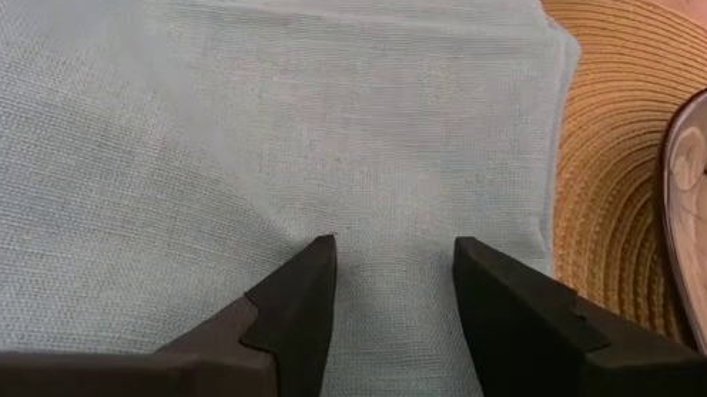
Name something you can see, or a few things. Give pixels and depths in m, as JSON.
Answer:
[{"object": "cloth", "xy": [178, 107], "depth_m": 0.119}]

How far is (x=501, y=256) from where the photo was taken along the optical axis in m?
0.09

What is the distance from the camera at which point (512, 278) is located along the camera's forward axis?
0.271 ft

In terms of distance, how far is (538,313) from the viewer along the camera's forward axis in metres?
0.07

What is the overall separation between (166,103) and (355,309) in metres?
0.07

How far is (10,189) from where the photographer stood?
0.10 metres

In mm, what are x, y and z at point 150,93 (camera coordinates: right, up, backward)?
(-53, 27, -118)

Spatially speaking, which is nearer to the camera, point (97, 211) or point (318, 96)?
point (97, 211)

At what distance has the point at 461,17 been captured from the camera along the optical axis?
6.04 inches

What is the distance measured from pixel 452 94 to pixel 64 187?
10.7 centimetres

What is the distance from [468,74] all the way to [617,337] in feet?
0.33

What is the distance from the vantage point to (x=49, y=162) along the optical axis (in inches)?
4.15

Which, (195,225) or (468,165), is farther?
(468,165)

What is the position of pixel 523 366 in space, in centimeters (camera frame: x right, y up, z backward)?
(2.7, -2.7, -7.4)

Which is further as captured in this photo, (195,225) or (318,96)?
(318,96)

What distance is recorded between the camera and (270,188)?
0.12 meters

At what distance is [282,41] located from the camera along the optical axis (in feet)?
0.44

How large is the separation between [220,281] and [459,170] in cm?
7.0
